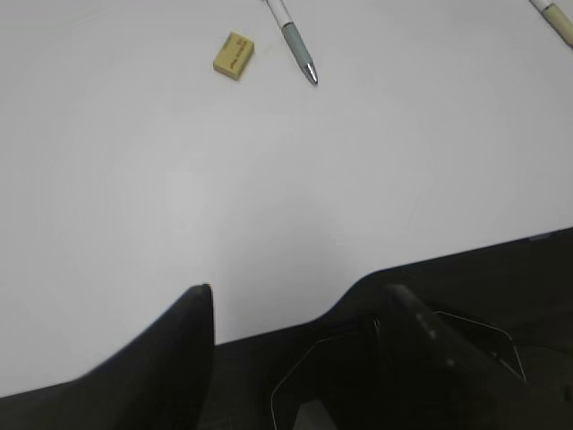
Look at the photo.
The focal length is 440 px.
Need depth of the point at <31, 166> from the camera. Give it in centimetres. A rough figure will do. 32
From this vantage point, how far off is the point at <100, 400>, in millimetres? 68
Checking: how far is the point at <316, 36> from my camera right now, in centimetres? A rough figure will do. 37
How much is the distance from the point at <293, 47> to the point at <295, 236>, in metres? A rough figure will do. 0.15
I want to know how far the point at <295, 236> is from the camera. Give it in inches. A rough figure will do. 13
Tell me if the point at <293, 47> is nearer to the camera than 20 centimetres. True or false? false
